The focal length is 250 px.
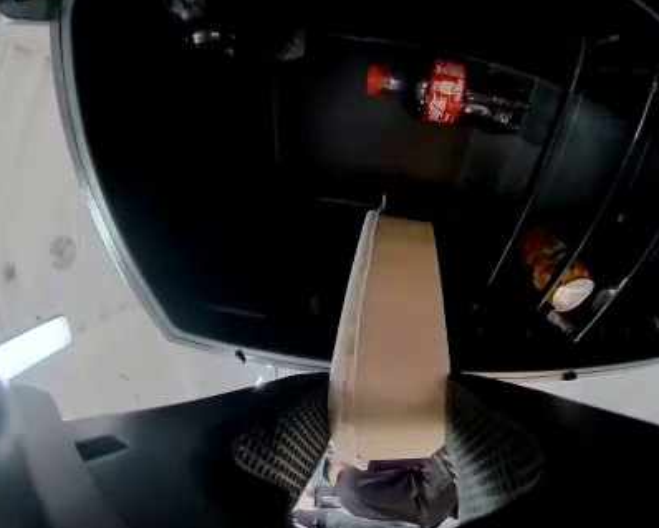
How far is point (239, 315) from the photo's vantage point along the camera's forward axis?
332 millimetres

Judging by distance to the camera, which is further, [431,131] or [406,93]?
[431,131]

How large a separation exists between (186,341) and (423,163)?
19.16 inches

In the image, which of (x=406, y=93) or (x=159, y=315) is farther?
(x=159, y=315)

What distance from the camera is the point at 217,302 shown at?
34.1 centimetres

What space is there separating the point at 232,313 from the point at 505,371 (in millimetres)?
362

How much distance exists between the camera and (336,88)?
380 mm

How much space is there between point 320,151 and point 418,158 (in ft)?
0.621

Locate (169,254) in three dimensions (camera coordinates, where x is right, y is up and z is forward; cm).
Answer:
(-19.1, 1.0, 28.6)

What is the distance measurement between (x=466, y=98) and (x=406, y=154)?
0.241 metres

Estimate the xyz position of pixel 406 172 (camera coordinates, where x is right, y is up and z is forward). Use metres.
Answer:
(0.146, 0.179, 0.453)

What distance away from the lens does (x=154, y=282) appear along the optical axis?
0.893 feet

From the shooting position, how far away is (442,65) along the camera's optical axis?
0.185 m

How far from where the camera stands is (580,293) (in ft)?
0.776

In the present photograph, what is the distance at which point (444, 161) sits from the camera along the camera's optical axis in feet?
1.369

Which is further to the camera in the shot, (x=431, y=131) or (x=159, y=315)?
(x=431, y=131)

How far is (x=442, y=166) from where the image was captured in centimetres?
42.4

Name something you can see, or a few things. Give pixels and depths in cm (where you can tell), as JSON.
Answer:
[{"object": "container", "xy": [389, 307]}, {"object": "cola bottle", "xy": [446, 95], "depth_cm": 19.4}]
